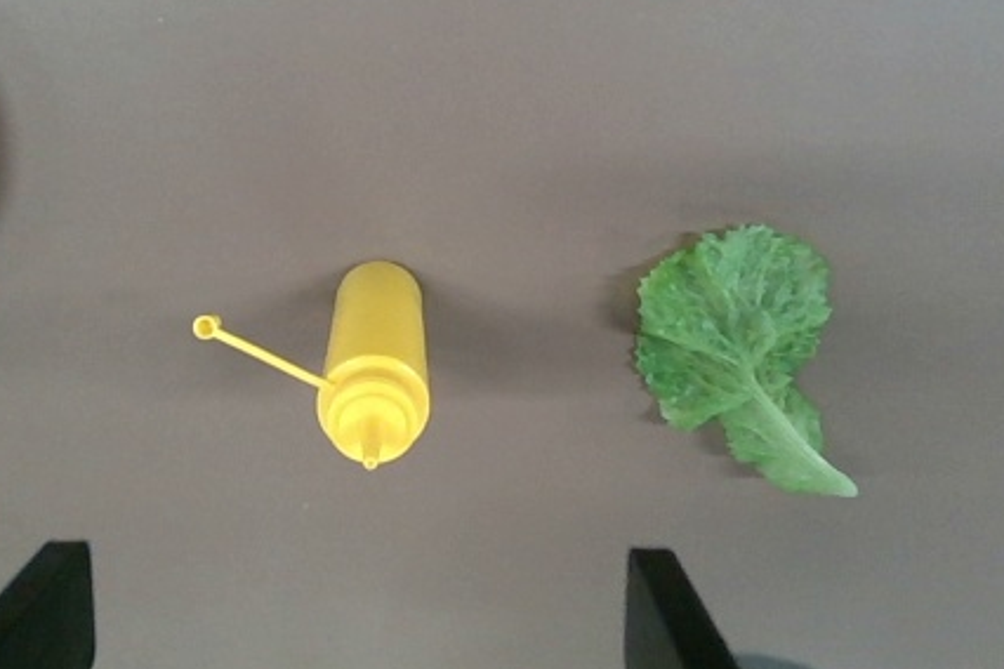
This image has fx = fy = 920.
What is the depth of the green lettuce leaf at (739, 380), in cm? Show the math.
Actual size ≈ 13.7 cm
Edges: (720, 232), (750, 465)
Apparent size = √((750 − 720)² + (465 − 232)²) = 235 px
Depth = focal length × actual size ÷ apparent size = 920 × 13.7 ÷ 235 = 53.6 cm
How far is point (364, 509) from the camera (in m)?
0.550
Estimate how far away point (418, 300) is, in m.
0.483
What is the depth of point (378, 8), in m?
0.471
